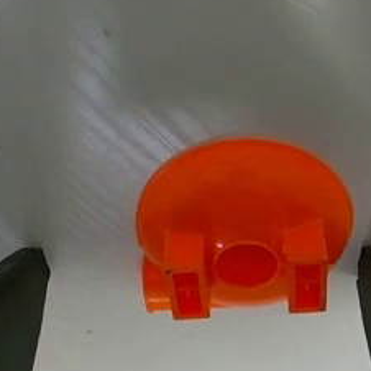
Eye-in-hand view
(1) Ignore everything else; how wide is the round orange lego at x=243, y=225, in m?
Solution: 0.047 m.
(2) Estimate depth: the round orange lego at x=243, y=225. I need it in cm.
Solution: 13.1 cm.
